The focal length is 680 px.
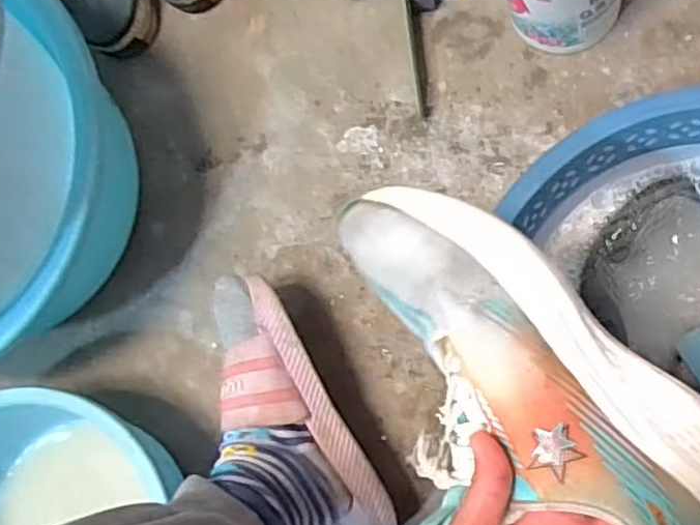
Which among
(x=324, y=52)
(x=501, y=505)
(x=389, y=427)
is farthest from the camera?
(x=324, y=52)

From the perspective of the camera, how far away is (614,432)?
0.968ft

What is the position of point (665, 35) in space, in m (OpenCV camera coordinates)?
(0.281, -0.203, 0.569)

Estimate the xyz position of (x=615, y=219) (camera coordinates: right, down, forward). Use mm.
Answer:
(206, -34, 496)

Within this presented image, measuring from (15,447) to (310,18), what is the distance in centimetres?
47.7

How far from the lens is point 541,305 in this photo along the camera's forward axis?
32.0 centimetres

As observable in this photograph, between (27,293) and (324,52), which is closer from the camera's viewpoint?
(27,293)

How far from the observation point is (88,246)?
616mm

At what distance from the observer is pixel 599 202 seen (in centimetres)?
50.4

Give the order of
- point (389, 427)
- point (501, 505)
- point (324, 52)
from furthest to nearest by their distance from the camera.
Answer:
point (324, 52) → point (389, 427) → point (501, 505)

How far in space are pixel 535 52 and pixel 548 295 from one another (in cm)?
36.1

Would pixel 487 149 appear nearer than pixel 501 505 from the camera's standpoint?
No

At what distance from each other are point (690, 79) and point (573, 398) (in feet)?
1.28

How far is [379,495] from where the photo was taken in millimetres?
535

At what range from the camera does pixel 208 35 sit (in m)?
0.72

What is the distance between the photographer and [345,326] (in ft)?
2.06

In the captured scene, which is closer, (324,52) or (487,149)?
(487,149)

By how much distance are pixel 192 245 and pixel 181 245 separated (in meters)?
0.01

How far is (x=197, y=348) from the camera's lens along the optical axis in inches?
26.38

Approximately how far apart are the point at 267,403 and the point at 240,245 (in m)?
0.18

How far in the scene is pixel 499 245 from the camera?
1.069 ft

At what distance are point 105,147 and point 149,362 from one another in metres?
0.20

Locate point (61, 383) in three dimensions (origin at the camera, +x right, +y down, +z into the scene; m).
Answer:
(-0.255, 0.116, 0.711)
